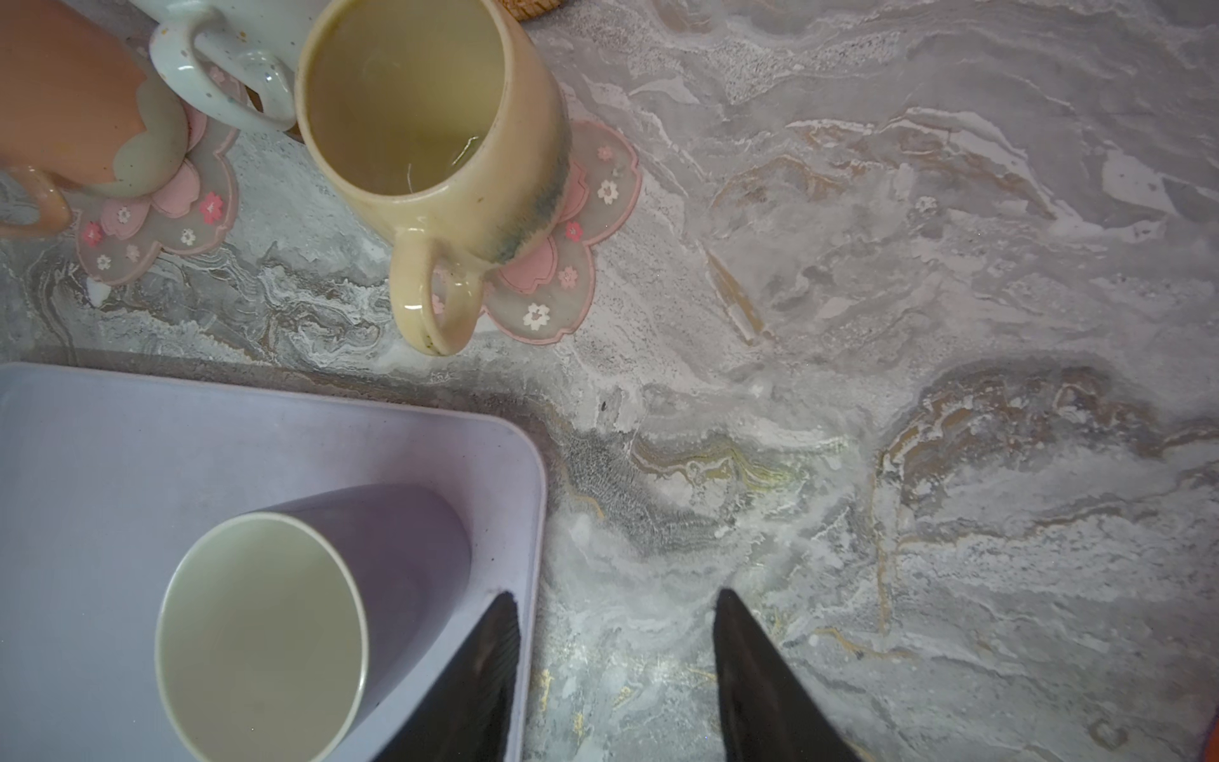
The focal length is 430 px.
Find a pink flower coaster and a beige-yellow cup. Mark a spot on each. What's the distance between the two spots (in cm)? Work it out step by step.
Pink flower coaster: at (539, 292), depth ≈ 23.6 cm
Beige-yellow cup: at (429, 101), depth ≈ 20.3 cm
Gap in the image plane ≈ 9.2 cm
Depth gap = 23.6 - 20.3 = 3.3 cm
Total distance = √(gap in the image plane² + depth gap²) = √(9.2² + 3.3²) = 9.8 cm
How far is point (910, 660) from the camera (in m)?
0.201
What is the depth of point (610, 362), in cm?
23.1
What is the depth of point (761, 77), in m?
0.229
